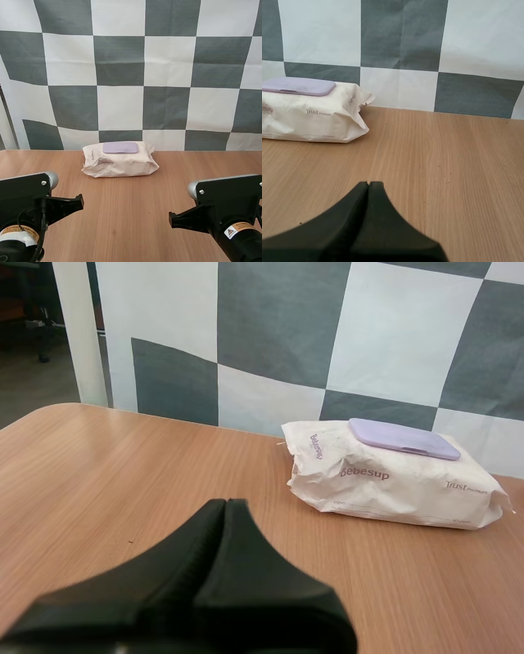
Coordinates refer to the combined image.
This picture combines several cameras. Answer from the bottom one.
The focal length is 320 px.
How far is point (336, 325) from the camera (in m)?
0.400
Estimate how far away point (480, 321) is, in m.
0.383
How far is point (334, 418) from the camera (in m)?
0.439
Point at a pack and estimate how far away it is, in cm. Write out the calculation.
Location: (393, 479)
Opposite edges: (293, 458), (502, 488)
Size in pixels = √((502 - 293)² + (488 - 458)²) = 211 px
True size ≈ 20.0 cm
Distance = focal length × true size / size in pixels = 320 × 20.0 / 211 = 30.3 cm
